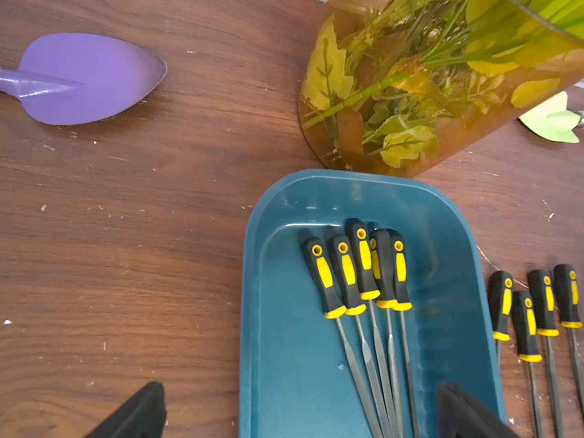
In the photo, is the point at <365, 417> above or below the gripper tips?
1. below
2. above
1.
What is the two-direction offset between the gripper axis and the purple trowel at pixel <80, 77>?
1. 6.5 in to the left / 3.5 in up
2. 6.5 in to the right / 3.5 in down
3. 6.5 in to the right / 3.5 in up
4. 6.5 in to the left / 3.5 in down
1.
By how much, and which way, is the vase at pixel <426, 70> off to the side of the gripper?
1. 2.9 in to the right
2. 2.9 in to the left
1.
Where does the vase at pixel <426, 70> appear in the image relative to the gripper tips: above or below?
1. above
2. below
1.
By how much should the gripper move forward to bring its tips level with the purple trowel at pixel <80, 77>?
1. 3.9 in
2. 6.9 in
2.
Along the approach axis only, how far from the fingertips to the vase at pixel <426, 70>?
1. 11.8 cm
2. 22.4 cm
1.
